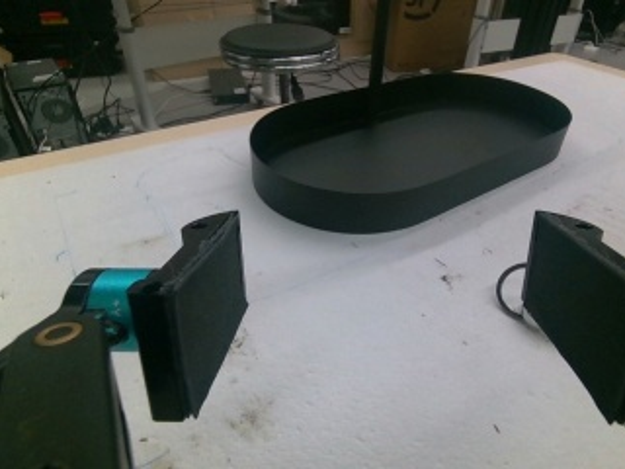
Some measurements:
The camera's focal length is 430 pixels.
depth reading for pixel column 610, row 204 = 292 mm
depth reading for pixel column 206, row 75 = 2307 mm
depth reading for pixel column 295, row 213 = 274 mm
